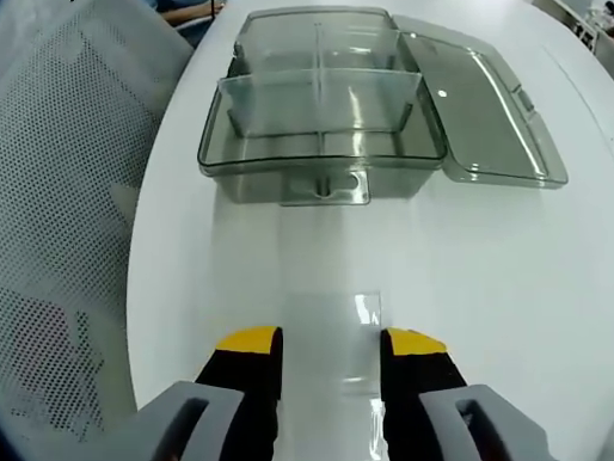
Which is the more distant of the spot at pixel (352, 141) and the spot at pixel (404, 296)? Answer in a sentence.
Of the pair the spot at pixel (352, 141) and the spot at pixel (404, 296), the one farther out is the spot at pixel (352, 141).

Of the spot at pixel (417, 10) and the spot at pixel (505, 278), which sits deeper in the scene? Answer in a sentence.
Measured from the camera, the farther of the spot at pixel (417, 10) and the spot at pixel (505, 278) is the spot at pixel (417, 10).

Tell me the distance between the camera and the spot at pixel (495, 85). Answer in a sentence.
Relative to the camera, the spot at pixel (495, 85) sits at a depth of 14.0 centimeters.

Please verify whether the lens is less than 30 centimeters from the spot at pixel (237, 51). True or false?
True

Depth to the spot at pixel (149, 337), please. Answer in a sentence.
In this image, the depth of the spot at pixel (149, 337) is roughly 12.7 centimeters.

